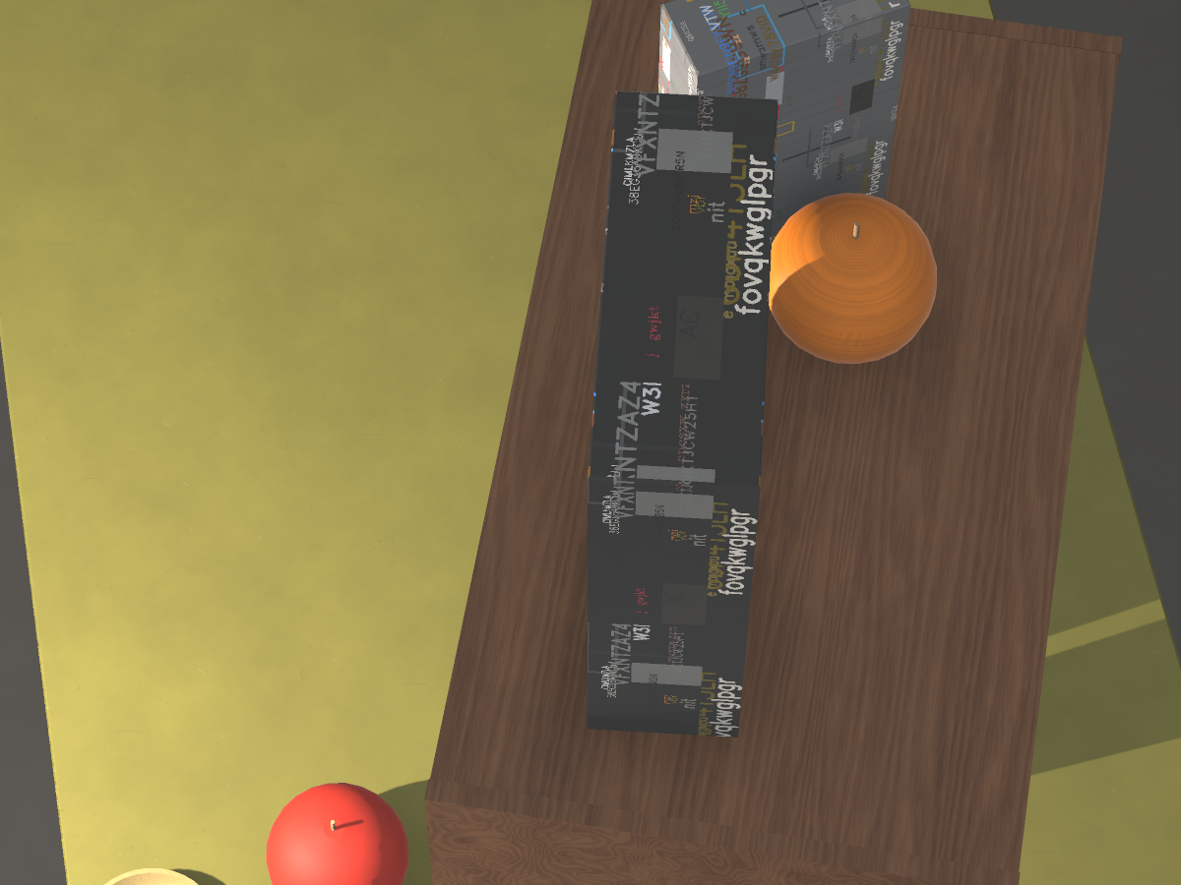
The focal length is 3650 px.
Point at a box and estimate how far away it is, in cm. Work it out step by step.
Position in the image: (678, 411)
Opposite edges: (593, 409), (763, 418)
Size in pixels = √((763 − 593)² + (418 − 409)²) = 170 px
True size ≈ 6.2 cm
Depth = focal length × true size / size in pixels = 3650 × 6.2 / 170 = 133.1 cm
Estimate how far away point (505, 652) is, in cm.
153.4
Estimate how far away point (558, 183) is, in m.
1.65
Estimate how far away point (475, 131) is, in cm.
243.6
